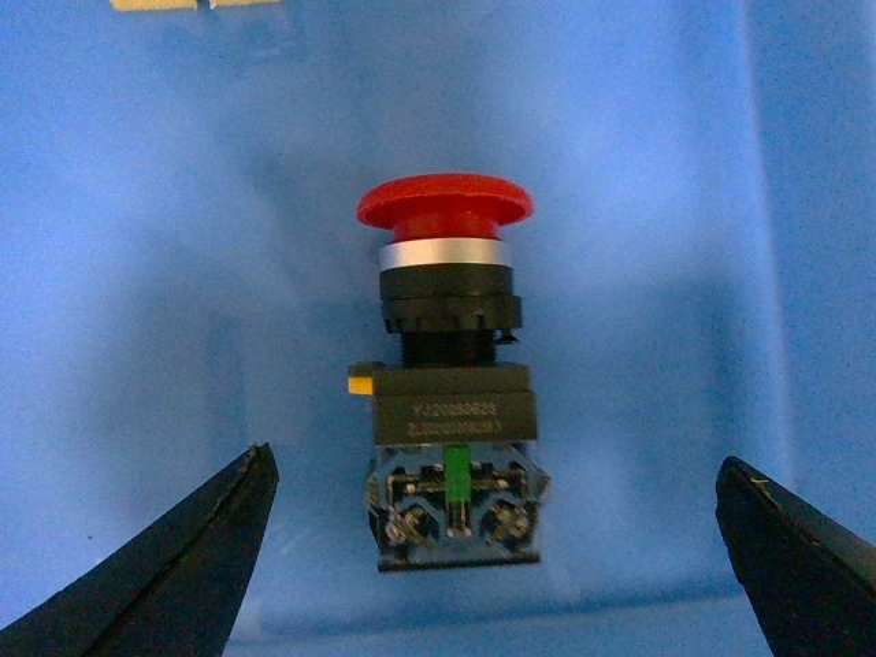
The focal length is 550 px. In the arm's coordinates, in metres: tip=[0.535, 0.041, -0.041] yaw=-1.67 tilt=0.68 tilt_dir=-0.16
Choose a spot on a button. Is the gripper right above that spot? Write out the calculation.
Button: pixel (449, 397)
Going straight down, the gripper lands at: (479, 449)
Gap right in the image: about -0.006 m
Gap up in the image: about 0.010 m
Image right, in the arm's axes = (cos(yaw), sin(yaw)) = (cos(-1.67), sin(-1.67)) = (-0.099, -0.995)
Image up, in the arm's axes = (-sin(yaw), cos(yaw)) = (0.995, -0.099)
Move = gap right * image right + gap up * image up = -0.006 * (-0.099, -0.995) + 0.010 * (0.995, -0.099) = (0.011, 0.005) m
Goal = tip + move = (0.535, 0.041) + (0.011, 0.005) = (0.546, 0.046) m
Length of the move = sqrt(0.011^2 + 0.005^2) = 0.012 m
Lined up (within 0.02 m)? 0.012 < 0.02, so yes
